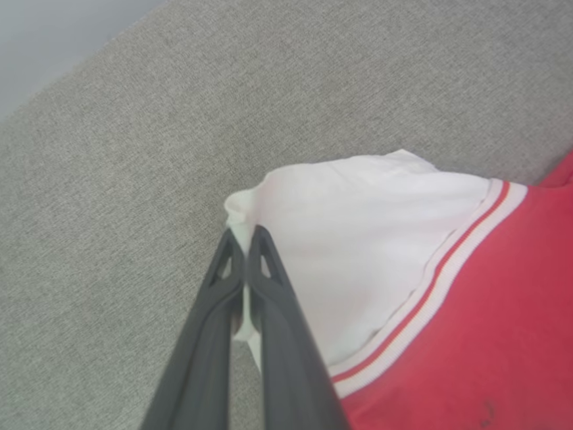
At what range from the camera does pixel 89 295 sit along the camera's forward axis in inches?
6.81

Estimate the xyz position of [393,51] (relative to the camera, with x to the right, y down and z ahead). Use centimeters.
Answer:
(6.6, -10.1, 20.0)

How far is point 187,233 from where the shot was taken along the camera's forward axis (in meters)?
0.179

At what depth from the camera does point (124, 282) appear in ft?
0.572

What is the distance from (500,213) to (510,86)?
0.080 m

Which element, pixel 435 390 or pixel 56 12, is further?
pixel 56 12

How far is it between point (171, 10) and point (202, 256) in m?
0.174

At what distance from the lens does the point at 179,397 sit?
2.16 inches

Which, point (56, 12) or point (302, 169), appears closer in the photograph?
point (302, 169)

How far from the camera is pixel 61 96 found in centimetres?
20.4

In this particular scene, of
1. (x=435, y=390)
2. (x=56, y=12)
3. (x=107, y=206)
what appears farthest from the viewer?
(x=56, y=12)

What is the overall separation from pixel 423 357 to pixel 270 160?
13.1 centimetres

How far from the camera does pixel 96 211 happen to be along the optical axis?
0.600ft

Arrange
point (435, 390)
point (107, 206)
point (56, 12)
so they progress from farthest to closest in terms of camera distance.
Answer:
1. point (56, 12)
2. point (107, 206)
3. point (435, 390)

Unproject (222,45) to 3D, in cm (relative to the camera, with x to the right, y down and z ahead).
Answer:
(-4.1, -11.2, 20.5)

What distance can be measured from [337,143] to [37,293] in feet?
0.645

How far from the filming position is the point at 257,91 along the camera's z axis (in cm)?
19.6

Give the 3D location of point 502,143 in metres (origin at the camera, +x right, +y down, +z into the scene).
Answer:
(0.124, -0.041, 0.190)

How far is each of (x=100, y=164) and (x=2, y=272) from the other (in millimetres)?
89

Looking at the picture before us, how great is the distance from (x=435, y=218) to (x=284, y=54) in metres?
0.133

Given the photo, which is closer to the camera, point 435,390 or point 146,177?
point 435,390

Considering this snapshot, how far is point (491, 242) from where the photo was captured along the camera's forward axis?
17.6 centimetres

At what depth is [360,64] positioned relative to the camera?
0.650 feet
